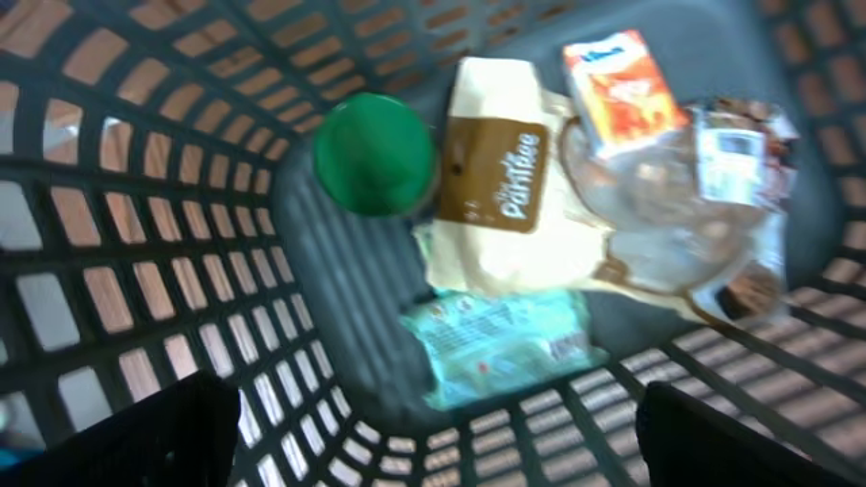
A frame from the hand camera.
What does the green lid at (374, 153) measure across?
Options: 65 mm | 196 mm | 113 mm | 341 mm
65 mm
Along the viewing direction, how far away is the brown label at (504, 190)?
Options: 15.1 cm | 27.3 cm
27.3 cm
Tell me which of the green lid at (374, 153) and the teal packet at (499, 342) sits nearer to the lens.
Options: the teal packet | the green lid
the green lid
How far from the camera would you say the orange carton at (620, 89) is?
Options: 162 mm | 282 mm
282 mm
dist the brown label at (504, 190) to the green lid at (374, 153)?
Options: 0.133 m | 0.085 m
0.085 m
